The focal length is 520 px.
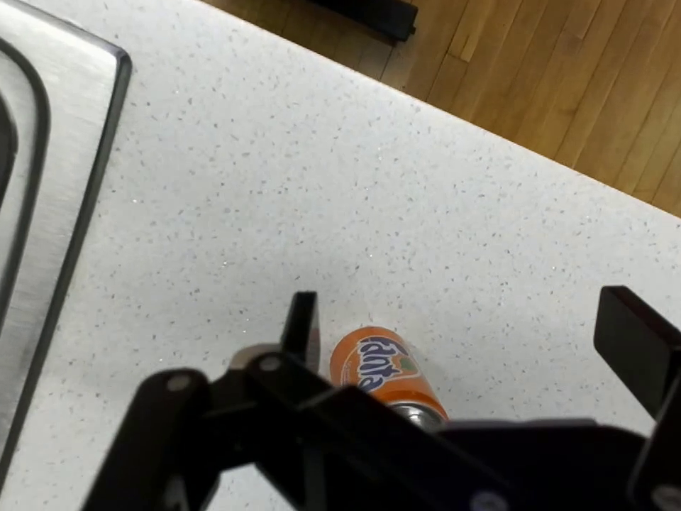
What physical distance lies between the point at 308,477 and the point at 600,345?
10.4cm

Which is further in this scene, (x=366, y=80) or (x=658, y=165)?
(x=658, y=165)

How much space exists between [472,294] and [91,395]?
0.875 ft

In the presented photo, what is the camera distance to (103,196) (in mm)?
323

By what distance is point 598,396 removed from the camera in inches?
15.64

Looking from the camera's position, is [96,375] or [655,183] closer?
[96,375]

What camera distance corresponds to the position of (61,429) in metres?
0.35

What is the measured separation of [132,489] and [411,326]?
29.6cm

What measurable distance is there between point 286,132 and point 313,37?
908mm

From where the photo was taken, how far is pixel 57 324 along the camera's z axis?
0.34m

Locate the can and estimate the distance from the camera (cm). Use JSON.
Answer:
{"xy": [380, 362], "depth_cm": 30.3}

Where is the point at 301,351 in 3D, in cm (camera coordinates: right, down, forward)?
(-0.9, 2.3, 12.5)

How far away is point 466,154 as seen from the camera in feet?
1.14

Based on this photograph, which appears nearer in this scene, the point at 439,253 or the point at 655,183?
the point at 439,253

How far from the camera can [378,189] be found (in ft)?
1.13

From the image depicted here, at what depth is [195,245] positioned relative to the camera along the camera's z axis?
13.24 inches

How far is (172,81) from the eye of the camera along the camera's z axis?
0.31 m

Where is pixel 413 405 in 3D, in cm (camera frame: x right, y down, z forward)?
(3.6, 7.4, 25.6)
